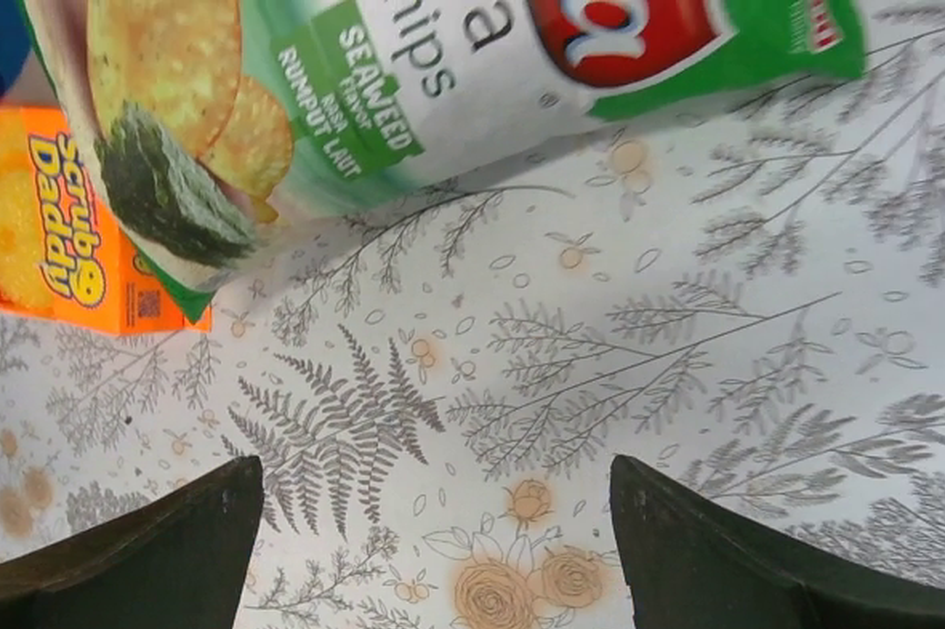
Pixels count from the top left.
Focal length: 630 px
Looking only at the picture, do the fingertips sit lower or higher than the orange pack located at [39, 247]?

Lower

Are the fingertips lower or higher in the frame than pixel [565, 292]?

Lower

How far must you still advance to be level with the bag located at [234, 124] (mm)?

108 mm

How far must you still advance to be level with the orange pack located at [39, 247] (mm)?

181 mm

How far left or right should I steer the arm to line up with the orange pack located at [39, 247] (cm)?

Left by 20.6 cm

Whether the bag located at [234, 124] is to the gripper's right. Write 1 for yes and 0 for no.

0

